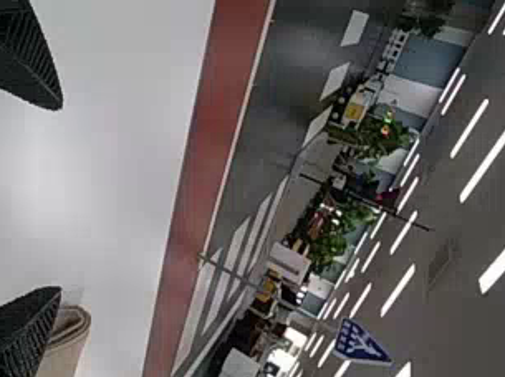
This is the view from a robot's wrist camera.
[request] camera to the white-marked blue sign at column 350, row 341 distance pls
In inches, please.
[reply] About 126.9 inches
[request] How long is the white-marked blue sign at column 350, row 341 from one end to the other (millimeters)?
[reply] About 478 millimeters
